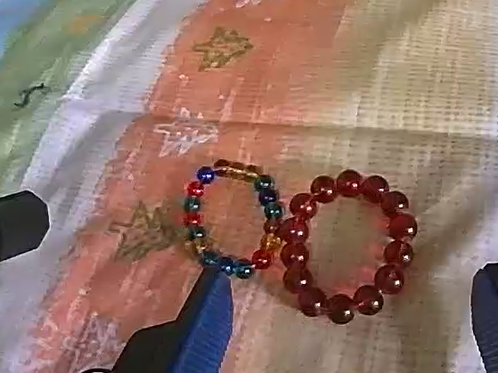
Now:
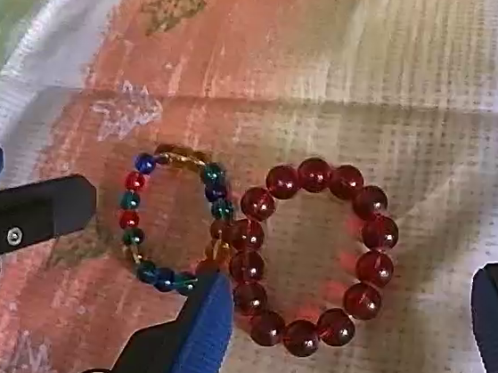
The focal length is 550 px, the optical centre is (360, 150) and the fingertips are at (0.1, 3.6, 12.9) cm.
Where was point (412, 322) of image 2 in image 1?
[430, 295]
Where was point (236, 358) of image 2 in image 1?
[284, 329]
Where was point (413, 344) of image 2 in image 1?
[430, 312]
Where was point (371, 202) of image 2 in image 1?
[396, 204]
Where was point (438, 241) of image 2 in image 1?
[449, 234]
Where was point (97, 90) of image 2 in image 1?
[156, 115]
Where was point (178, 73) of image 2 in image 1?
[230, 103]
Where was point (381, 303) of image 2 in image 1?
[404, 281]
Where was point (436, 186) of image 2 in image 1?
[447, 192]
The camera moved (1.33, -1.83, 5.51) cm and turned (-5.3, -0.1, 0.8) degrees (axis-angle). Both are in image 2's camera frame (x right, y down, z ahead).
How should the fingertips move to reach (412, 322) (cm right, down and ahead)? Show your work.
Match in image 1: (430, 295)
Lens distortion: small
Corrected for the turn = (430, 295) rotated by (5.3, 0.1, -0.8) degrees = (431, 241)
Shift in y = 241 - 322 = -81 px
Pixels from centre = 241 - 150 = 91 px
Depth = (focal length * move down - pixels from centre * move ahead) / shift = (550 * (-1.83) - 91 * 5.51) / (-81) = (-1006.5 - 501.41) / (-81) = -1507.91 / (-81) = 18.6 cm
Right of the camera: about 1.9 cm
Down from the camera: about 6.1 cm
Offset = (right, down, depth) - fingertips = (1.9, 6.1, 18.6) - (0.1, 3.6, 12.9) = (1.8, 2.5, 5.7) cm
Between the fingers? no
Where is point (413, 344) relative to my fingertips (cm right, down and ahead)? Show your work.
Match in image 1: (430, 312)
Lens distortion: small
Corrected for the turn = (430, 312) rotated by (5.3, 0.1, -0.8) degrees = (431, 257)
Shift in y = 257 - 344 = -87 px
Pixels from centre = 257 - 150 = 107 px
Depth = (focal length * move down - pixels from centre * move ahead) / shift = (550 * (-1.83) - 107 * 5.51) / (-87) = (-1006.5 - 589.57) / (-87) = -1596.07 / (-87) = 18.3 cm
Right of the camera: about 1.9 cm
Down from the camera: about 6.8 cm
Offset = (right, down, depth) - fingertips = (1.9, 6.8, 18.3) - (0.1, 3.6, 12.9) = (1.8, 3.2, 5.4) cm
Between the fingers? no
